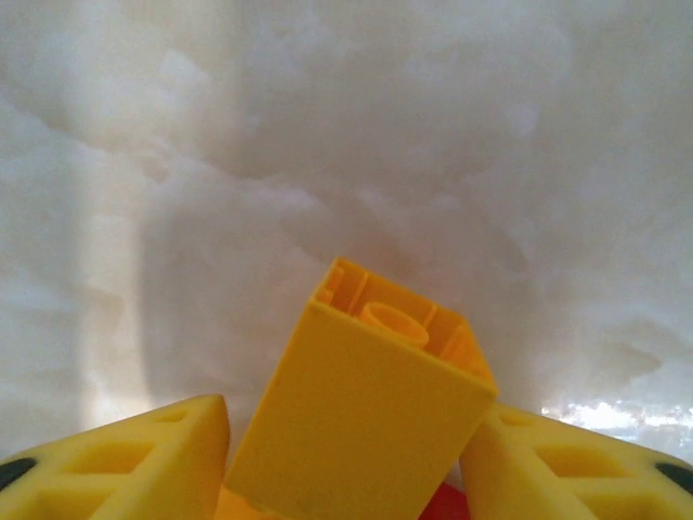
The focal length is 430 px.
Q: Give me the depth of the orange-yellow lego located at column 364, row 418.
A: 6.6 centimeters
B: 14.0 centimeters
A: A
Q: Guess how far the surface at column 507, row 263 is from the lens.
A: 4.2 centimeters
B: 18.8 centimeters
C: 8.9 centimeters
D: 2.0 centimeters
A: C
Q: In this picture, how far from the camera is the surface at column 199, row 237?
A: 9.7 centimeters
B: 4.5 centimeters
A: A
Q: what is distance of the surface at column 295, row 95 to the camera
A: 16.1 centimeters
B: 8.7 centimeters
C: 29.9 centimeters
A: B
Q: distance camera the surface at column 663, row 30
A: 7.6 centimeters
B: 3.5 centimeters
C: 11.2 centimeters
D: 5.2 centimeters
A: A
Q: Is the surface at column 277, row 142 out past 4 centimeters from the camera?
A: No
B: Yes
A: B
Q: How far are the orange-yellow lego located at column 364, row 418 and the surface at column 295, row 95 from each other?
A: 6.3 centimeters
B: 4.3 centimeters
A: A
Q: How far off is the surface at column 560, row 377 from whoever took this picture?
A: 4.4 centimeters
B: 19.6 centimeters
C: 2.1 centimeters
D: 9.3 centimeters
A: D
